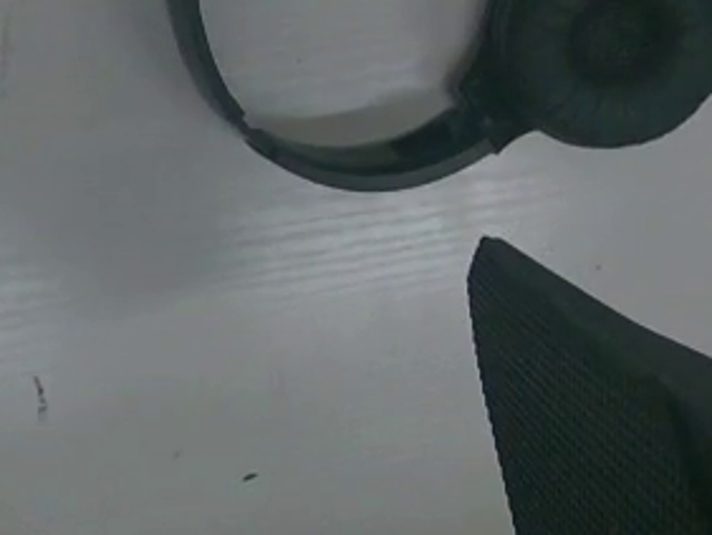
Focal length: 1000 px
### Depth estimate for the spot at pixel (352,84), please. Measure in centimeters. Roughly is fine. Number only.
30

### Let me know whether the spot at pixel (339,248) is farther from the camera than 14 cm. (yes/no)
Yes.

### Which is nearer to the camera, would you say: the spot at pixel (508,251) or the spot at pixel (104,225)?
spot at pixel (508,251)

### is the spot at pixel (455,309) nearer to camera compared to the spot at pixel (511,483)
(yes/no)
No.

### What's the distance from my viewpoint to the spot at pixel (104,281)? Measure in centimeters. Roughly is fine. Number only.
29

### What's the spatial distance between the spot at pixel (104,281) and the spot at pixel (455,309)? Measure in centimeters. Roughly is fine. Number only.
12

